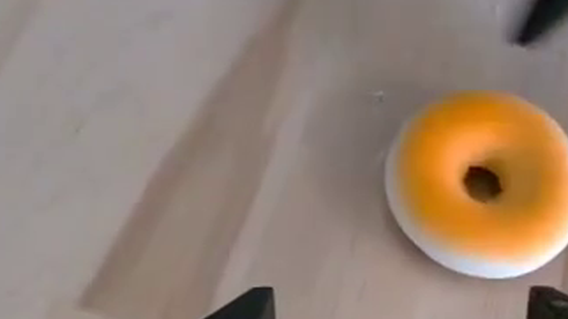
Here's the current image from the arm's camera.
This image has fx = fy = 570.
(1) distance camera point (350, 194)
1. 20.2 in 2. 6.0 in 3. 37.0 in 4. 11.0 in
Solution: 2. 6.0 in
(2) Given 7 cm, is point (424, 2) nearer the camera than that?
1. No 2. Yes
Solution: 1. No
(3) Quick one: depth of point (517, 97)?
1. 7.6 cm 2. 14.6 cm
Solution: 2. 14.6 cm
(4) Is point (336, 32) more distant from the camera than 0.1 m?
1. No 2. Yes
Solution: 2. Yes
